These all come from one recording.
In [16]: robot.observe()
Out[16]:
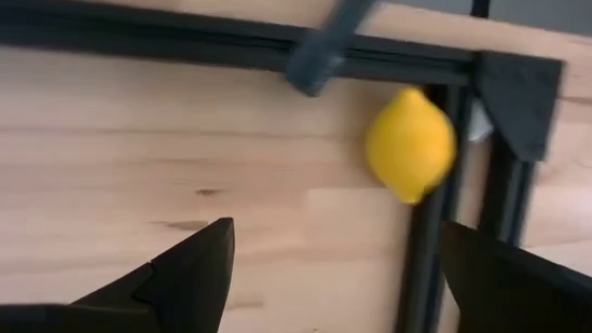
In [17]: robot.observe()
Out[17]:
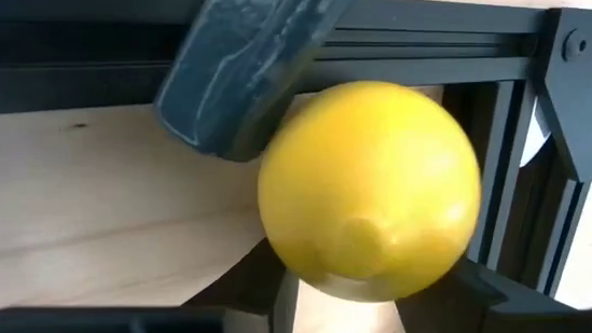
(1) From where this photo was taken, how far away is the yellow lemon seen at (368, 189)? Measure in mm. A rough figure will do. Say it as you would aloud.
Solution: Fifty-nine millimetres.
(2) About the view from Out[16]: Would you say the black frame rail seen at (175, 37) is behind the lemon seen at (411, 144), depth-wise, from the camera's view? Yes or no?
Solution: No.
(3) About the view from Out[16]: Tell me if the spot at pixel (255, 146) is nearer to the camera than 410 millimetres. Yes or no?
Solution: Yes.
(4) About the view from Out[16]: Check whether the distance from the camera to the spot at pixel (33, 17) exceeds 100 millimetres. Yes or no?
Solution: Yes.
